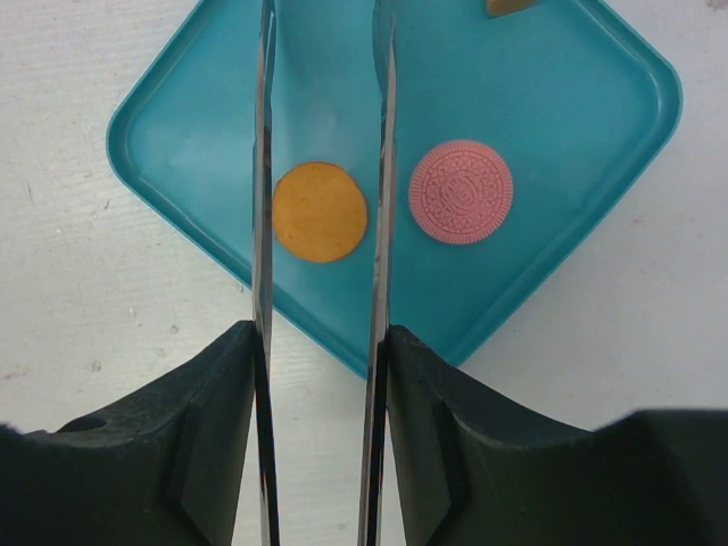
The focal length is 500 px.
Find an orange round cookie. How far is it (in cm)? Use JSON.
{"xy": [320, 215], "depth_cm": 21.3}
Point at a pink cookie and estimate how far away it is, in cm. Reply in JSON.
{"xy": [461, 187], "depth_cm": 21.2}
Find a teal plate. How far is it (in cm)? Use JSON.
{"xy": [542, 82], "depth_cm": 21.1}
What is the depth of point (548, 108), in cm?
21.3
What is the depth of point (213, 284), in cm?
23.0
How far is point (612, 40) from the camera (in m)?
0.21
